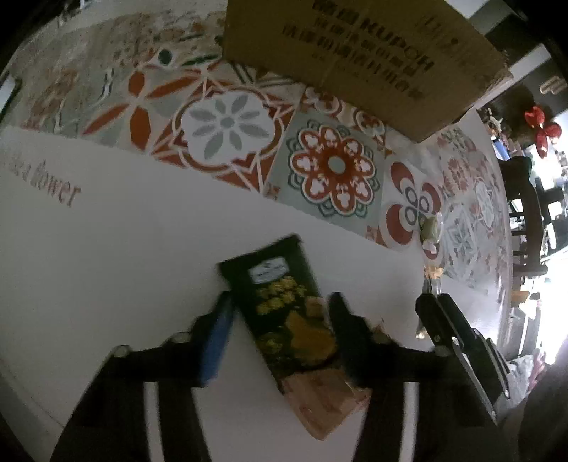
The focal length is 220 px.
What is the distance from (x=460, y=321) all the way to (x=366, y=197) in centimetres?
12.4

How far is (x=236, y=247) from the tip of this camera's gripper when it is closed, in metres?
0.04

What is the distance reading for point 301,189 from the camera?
148 millimetres

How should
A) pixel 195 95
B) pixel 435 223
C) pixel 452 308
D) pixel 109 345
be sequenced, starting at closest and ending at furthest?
1. pixel 109 345
2. pixel 452 308
3. pixel 195 95
4. pixel 435 223

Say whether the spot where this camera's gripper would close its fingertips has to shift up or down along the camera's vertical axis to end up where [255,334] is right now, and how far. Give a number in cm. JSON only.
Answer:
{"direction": "down", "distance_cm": 1.9}

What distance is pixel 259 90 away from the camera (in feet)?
0.52

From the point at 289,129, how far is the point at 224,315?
14.1cm

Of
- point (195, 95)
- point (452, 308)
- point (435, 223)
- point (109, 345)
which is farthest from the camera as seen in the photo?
point (435, 223)

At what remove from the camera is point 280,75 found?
0.17 m

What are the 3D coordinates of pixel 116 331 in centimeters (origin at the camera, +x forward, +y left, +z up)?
(10.2, 10.6, -5.8)

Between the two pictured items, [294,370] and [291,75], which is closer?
[294,370]

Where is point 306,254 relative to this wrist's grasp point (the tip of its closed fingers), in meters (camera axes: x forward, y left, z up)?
(0.010, -0.016, 0.027)

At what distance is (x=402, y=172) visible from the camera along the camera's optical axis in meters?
0.18

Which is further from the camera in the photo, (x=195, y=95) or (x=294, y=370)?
(x=195, y=95)

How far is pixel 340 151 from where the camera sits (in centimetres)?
16.4

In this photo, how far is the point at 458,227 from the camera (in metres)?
0.19

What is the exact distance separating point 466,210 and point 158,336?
34.1 centimetres

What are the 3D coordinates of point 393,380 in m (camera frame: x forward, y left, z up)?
(0.056, -0.038, -0.047)

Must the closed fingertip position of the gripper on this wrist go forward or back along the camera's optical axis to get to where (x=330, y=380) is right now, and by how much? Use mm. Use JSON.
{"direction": "back", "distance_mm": 28}

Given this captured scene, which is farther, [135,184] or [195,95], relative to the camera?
[195,95]

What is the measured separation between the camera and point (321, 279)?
0.14 m

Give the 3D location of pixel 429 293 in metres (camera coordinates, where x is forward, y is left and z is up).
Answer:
(0.130, -0.109, -0.038)

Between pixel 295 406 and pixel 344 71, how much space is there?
256 millimetres

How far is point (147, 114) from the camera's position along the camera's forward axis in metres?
0.13

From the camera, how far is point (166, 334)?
11.1 centimetres

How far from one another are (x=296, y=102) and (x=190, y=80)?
100 mm

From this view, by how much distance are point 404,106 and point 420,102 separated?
1.8cm
